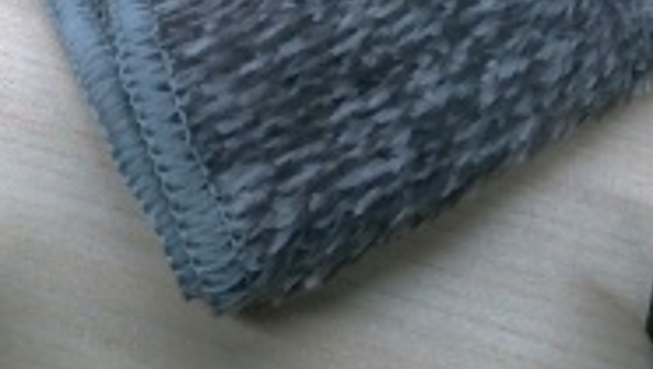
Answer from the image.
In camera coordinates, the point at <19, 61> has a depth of 4.4 in.
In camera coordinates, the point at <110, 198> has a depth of 4.1 in.
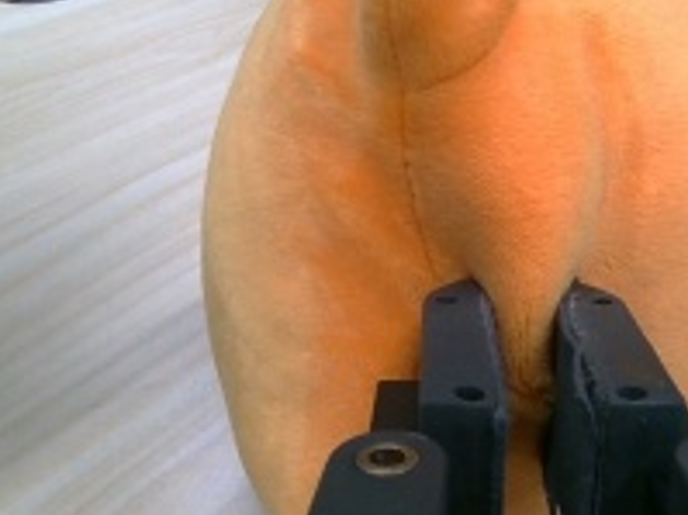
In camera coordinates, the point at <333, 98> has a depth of 4.0 in.
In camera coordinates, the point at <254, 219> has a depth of 4.5 in.
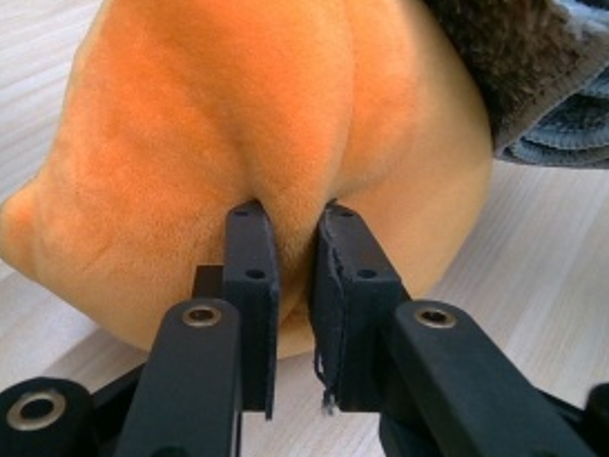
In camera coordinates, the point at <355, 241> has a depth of 3.5 in.
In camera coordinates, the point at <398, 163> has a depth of 4.4 in.
